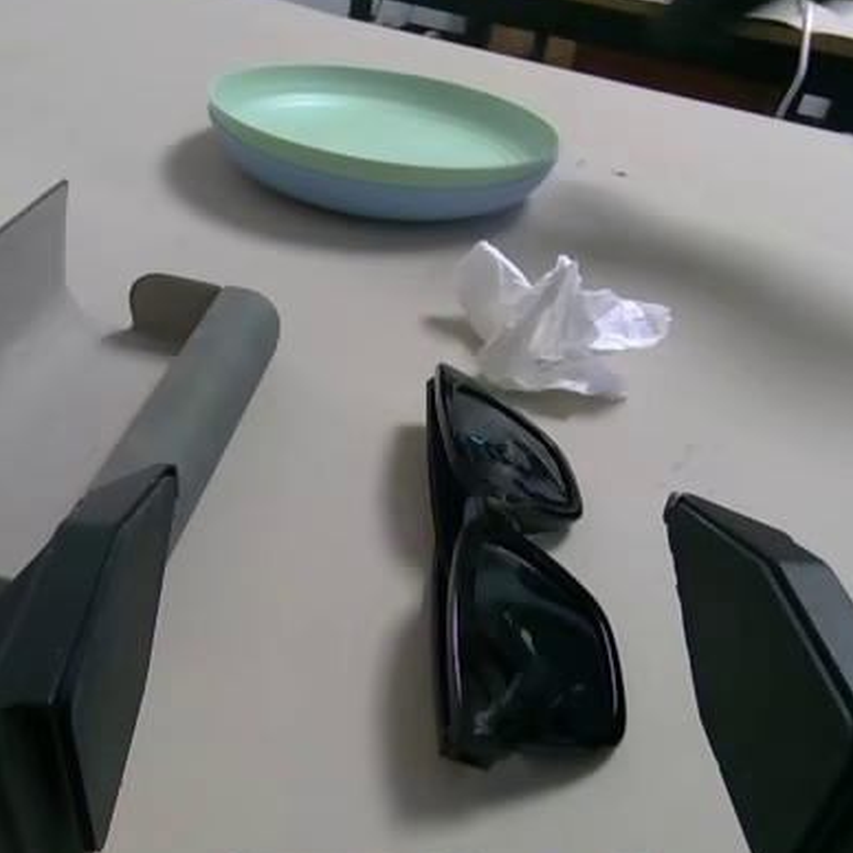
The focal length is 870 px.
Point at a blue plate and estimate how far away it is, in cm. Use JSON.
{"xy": [370, 194], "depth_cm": 41.1}
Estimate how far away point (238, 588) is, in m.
0.246
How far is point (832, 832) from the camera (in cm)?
8.3
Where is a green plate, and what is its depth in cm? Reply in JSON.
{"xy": [383, 122], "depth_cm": 52.7}
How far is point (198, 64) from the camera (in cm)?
59.7
